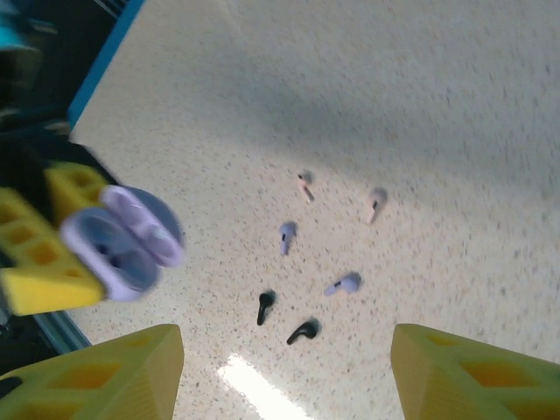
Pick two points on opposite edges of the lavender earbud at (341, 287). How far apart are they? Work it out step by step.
Real span ≈ 3.4 cm
Edges: (327, 295), (359, 278)
Apparent span = √((359 - 327)² + (295 - 278)²) = 36 px
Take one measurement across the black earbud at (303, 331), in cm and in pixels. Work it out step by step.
Real span ≈ 2.5 cm
Edges: (291, 334), (317, 328)
Apparent span = √((317 - 291)² + (334 - 328)²) = 27 px
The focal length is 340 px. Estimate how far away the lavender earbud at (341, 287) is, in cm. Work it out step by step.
Depth = focal length × real span / apparent span = 340 × 3.4 / 36 = 32.1 cm
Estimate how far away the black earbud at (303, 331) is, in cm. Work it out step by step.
Depth = focal length × real span / apparent span = 340 × 2.5 / 27 = 31.5 cm
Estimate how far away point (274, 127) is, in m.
0.42
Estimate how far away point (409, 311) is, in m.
0.29
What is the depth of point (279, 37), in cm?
45.6
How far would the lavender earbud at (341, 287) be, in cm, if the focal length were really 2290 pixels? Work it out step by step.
Depth = focal length × real span / apparent span = 2290 × 3.4 / 36 = 216.3 cm
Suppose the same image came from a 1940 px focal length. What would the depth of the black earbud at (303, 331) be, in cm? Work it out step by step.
Depth = focal length × real span / apparent span = 1940 × 2.5 / 27 = 179.6 cm
